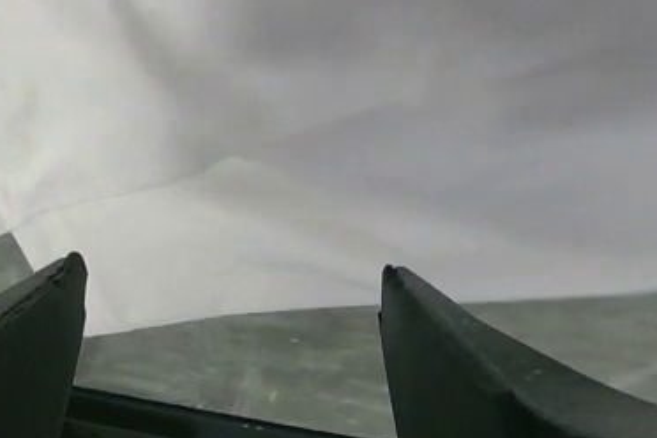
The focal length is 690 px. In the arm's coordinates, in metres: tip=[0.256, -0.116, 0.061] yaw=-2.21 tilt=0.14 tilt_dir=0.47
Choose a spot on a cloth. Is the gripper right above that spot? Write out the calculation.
Cloth: at (251, 36)
Spot straight below the gripper: (267, 105)
Gap right in the image: about -0.004 m
Gap up in the image: about 0.022 m
Image right, in the arm's axes = (cos(yaw), sin(yaw)) = (cos(-2.21), sin(-2.21)) = (-0.597, -0.803)
Image up, in the arm's axes = (-sin(yaw), cos(yaw)) = (0.803, -0.597)
Move = gap right * image right + gap up * image up = -0.004 * (-0.597, -0.803) + 0.022 * (0.803, -0.597) = (0.020, -0.010) m
Goal = tip + move = (0.256, -0.116) + (0.020, -0.010) = (0.276, -0.126) m
Distance to move = sqrt(0.020^2 + (-0.010)^2) = 0.022 m
Lined up (within 0.02 m)? 0.022 >= 0.02, so no
